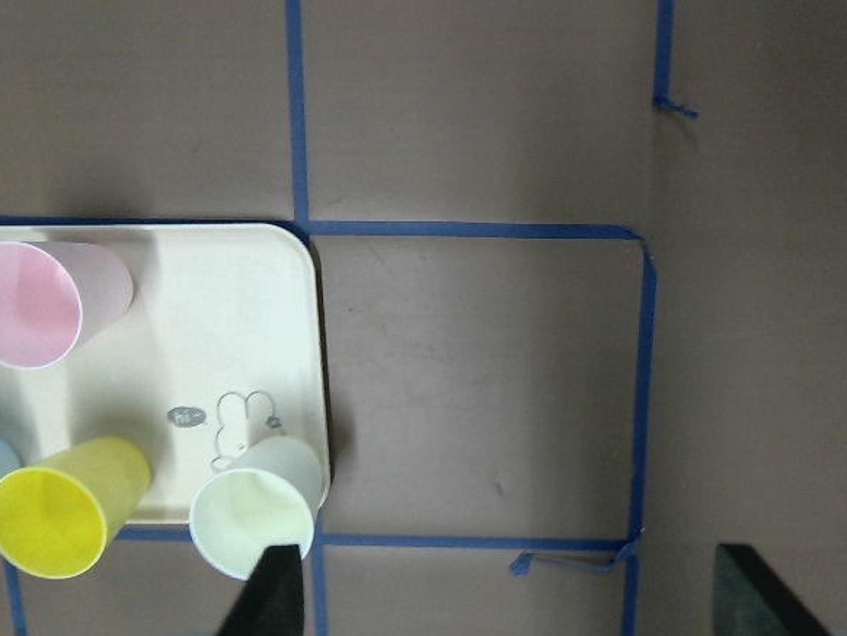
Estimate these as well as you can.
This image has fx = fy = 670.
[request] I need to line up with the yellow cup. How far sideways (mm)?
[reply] 294 millimeters to the left
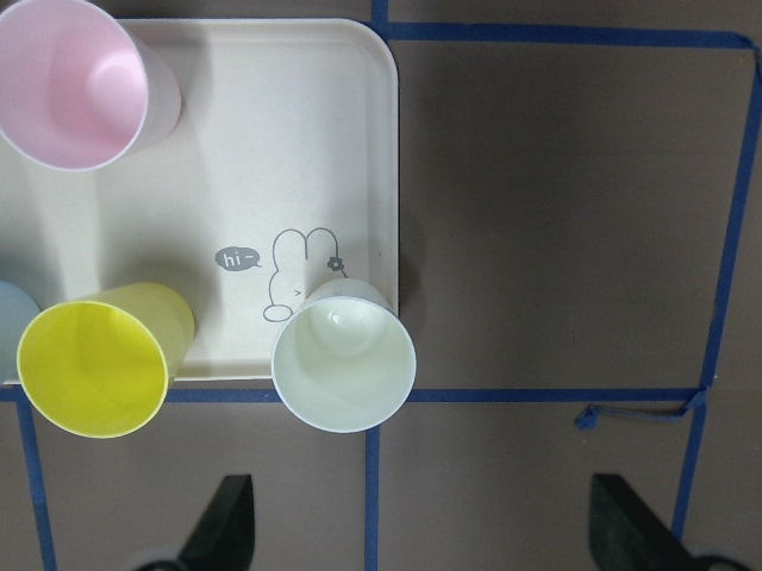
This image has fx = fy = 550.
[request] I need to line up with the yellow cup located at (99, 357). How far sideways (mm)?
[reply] 187 millimeters to the left
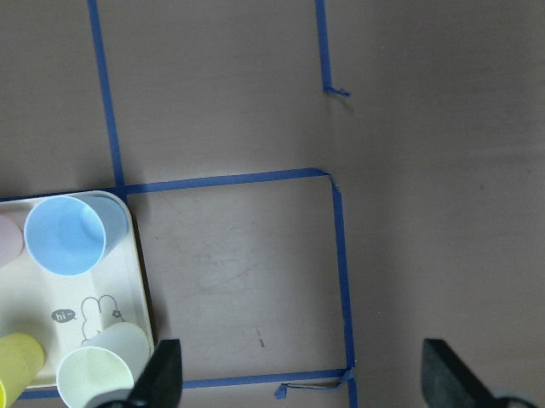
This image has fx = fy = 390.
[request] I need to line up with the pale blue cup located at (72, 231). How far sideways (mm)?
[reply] 235 millimeters to the left
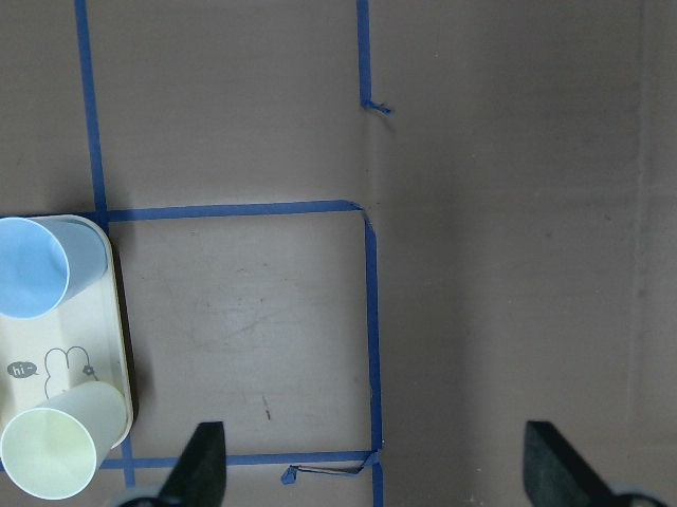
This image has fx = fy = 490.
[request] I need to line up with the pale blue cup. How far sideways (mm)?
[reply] 276 millimeters to the left
